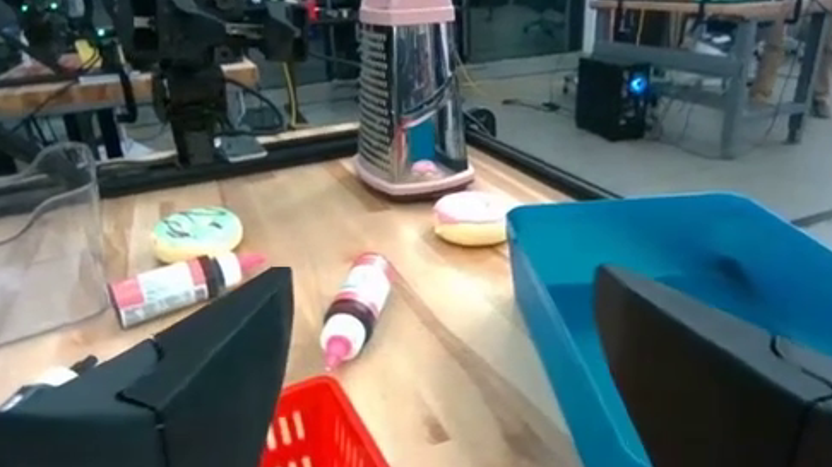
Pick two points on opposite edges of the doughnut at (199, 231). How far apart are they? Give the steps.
Physical span ≈ 7.8 cm
Edges: (153, 242), (240, 223)
Span in pixels = √((240 - 153)² + (242 - 223)²) = 89 px
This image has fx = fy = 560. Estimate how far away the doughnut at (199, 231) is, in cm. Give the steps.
Depth = focal length × physical span / span in pixels = 560 × 7.8 / 89 = 49.1 cm
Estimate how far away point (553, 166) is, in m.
0.66
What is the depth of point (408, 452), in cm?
29.8
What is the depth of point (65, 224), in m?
0.40
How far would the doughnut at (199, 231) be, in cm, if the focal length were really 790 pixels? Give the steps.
Depth = focal length × physical span / span in pixels = 790 × 7.8 / 89 = 69.2 cm
